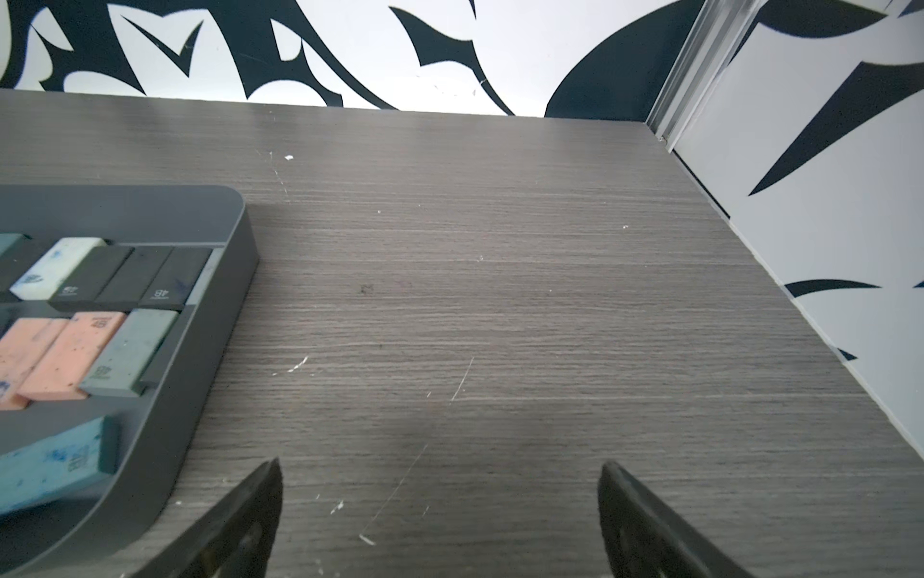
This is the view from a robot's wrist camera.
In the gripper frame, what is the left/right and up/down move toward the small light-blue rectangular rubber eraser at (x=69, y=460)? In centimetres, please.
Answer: left by 16.9, down by 3.9
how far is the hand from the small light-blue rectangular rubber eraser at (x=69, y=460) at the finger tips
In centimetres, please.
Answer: 17.6
